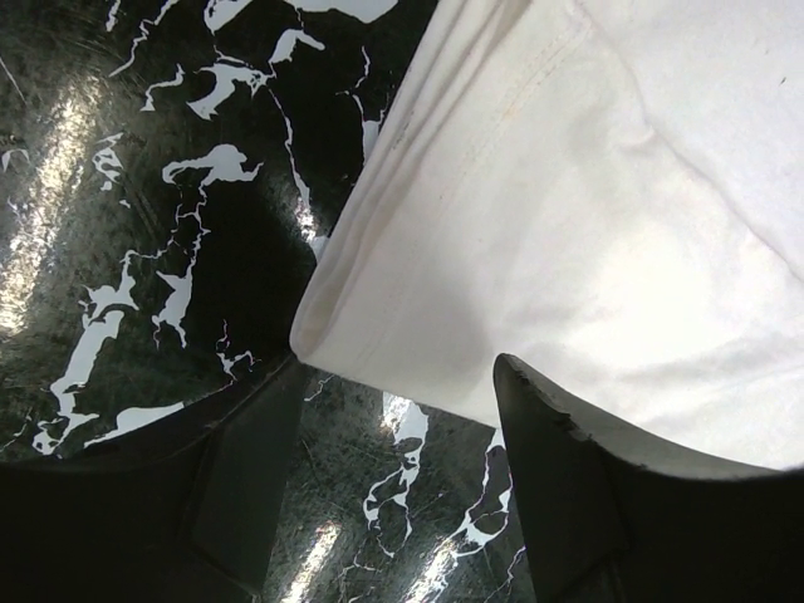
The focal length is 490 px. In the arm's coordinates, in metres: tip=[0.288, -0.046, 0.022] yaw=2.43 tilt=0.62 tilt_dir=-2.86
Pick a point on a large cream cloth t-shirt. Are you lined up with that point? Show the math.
Large cream cloth t-shirt: pixel (575, 201)
Going straight down, the gripper lands at: (385, 354)
Offset right in the picture ~ 0.066 m
Offset up in the picture ~ 0.048 m
Picture right, in the arm's axes = (cos(yaw), sin(yaw)) = (cos(2.43), sin(2.43)) = (-0.757, 0.653)
Picture up, in the arm's axes = (-sin(yaw), cos(yaw)) = (-0.653, -0.757)
Move = offset right * picture right + offset up * picture up = 0.066 * (-0.757, 0.653) + 0.048 * (-0.653, -0.757) = (-0.081, 0.007) m
Goal = tip + move = (0.288, -0.046) + (-0.081, 0.007) = (0.207, -0.039) m
Distance to move = sqrt((-0.081)**2 + 0.007**2) = 0.081 m
Lined up (within 0.02 m)? 0.081 >= 0.02, so no
